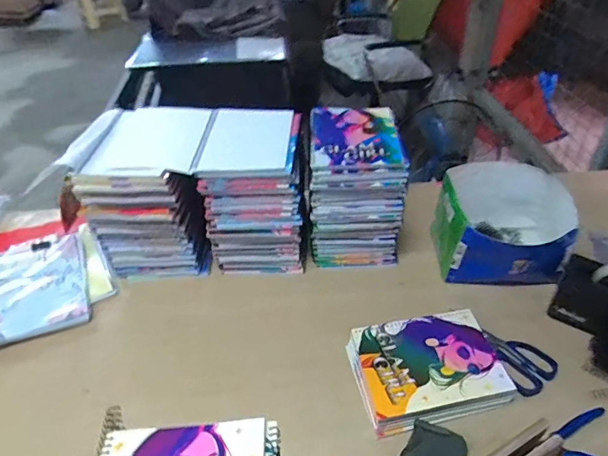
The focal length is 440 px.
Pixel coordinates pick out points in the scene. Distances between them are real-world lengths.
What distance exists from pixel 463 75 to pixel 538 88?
673 millimetres

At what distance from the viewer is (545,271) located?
0.752 metres

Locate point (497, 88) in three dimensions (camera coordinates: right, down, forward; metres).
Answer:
(0.889, -0.638, 1.954)

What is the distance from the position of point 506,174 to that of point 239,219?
1.720ft

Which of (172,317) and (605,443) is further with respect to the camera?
(172,317)

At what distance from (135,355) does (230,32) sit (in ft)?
7.570

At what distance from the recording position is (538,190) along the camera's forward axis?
803mm

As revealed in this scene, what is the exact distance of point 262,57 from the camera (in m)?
2.464

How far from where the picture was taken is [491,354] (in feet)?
2.147

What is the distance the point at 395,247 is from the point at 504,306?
225 millimetres

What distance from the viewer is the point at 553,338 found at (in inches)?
28.57

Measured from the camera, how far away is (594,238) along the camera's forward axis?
908mm

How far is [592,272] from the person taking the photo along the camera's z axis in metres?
0.718

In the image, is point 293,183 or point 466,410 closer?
point 466,410

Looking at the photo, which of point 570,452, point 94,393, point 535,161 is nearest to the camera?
point 570,452

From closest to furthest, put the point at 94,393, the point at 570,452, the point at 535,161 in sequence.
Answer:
1. the point at 570,452
2. the point at 94,393
3. the point at 535,161

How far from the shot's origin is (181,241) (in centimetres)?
80.4

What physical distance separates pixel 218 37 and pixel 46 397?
7.818 ft

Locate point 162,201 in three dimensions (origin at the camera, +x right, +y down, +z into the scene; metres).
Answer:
(-0.227, -0.043, 0.723)

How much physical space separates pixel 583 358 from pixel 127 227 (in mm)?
809

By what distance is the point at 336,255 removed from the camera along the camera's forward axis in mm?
845

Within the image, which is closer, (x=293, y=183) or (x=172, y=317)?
(x=293, y=183)

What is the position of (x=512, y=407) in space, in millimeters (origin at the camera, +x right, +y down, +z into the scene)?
(304, 261, 620)
